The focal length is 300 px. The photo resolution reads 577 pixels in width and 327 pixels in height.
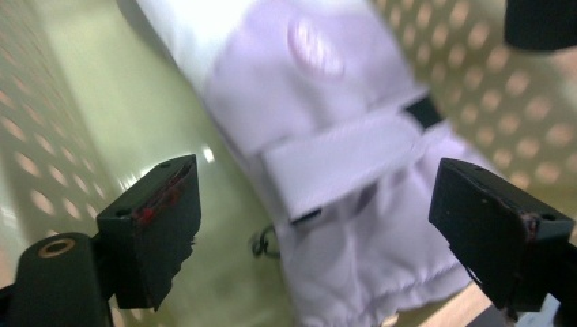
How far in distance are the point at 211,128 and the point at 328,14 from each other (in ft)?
0.313

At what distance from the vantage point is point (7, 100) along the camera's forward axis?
0.112m

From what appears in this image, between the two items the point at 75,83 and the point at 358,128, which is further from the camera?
the point at 75,83

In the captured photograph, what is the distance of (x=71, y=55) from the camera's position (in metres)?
0.188

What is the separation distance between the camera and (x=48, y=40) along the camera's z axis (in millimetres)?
187

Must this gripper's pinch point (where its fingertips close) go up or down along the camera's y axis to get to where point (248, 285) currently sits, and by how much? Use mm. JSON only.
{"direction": "down", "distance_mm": 59}

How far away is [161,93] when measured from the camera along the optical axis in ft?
0.620

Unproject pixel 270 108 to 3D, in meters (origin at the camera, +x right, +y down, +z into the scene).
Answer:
(-0.007, -0.022, 0.119)

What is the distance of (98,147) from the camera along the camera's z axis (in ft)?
0.566

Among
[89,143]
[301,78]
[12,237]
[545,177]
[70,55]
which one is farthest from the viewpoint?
[70,55]

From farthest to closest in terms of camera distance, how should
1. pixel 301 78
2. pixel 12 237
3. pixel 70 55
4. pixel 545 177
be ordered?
pixel 70 55 > pixel 545 177 > pixel 301 78 > pixel 12 237

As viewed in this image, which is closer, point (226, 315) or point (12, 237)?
point (12, 237)

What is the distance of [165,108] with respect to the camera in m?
0.186

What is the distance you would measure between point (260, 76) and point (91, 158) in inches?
4.31

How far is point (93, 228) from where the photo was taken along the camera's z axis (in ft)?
0.388

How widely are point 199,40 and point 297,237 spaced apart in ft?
0.298

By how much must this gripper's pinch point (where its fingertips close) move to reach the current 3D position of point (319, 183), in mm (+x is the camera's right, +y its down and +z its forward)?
(1, -1, -8)

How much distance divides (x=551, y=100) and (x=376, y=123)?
0.276 ft

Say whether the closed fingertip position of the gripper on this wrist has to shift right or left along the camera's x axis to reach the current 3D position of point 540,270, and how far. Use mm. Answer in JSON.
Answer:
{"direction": "right", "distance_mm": 43}

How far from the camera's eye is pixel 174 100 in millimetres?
189

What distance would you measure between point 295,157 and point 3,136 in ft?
0.324

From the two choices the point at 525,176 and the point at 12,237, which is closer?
the point at 12,237

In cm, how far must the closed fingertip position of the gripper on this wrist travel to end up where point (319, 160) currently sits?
1.0

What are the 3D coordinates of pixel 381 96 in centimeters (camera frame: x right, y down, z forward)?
(4.4, -3.2, 13.9)

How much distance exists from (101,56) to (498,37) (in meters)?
0.228

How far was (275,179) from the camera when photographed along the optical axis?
10.4 centimetres

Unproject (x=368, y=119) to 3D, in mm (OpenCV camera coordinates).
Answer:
(33, -18, 122)
